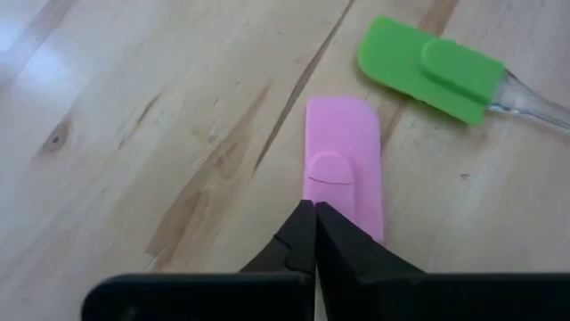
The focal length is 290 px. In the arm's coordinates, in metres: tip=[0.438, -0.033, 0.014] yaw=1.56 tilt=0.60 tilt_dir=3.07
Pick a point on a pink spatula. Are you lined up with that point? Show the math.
Pink spatula: pixel (343, 174)
Where the gripper would land if lowered vertically: (312, 214)
Error right in the picture ≈ 0.012 m
Error up in the picture ≈ 0.015 m
Picture right, in the arm's axes = (cos(yaw), sin(yaw)) = (cos(1.56), sin(1.56)) = (0.011, 1.000)
Picture up, in the arm's axes = (-sin(yaw), cos(yaw)) = (-1.000, 0.011)
Move = error right × picture right + error up × picture up = 0.012 × (0.011, 1.000) + 0.015 × (-1.000, 0.011) = (-0.015, 0.012) m
New position = tip + move = (0.438, -0.033) + (-0.015, 0.012) = (0.423, -0.021) m
Distance to move = √((-0.015)² + 0.012²) = 0.019 m
Lined up (within 0.02 m)? 0.019 < 0.02, so yes
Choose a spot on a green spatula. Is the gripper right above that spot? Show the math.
Green spatula: pixel (434, 69)
Where the gripper would land if lowered vertically: (312, 214)
Error right in the picture ≈ 0.051 m
Error up in the picture ≈ 0.059 m
Picture right, in the arm's axes = (cos(yaw), sin(yaw)) = (cos(1.56), sin(1.56)) = (0.011, 1.000)
Picture up, in the arm's axes = (-sin(yaw), cos(yaw)) = (-1.000, 0.011)
Move = error right × picture right + error up × picture up = 0.051 × (0.011, 1.000) + 0.059 × (-1.000, 0.011) = (-0.058, 0.052) m
New position = tip + move = (0.438, -0.033) + (-0.058, 0.052) = (0.380, 0.019) m
Distance to move = √((-0.058)² + 0.052²) = 0.078 m
Lined up (within 0.02 m)? 0.078 ≥ 0.02, so no
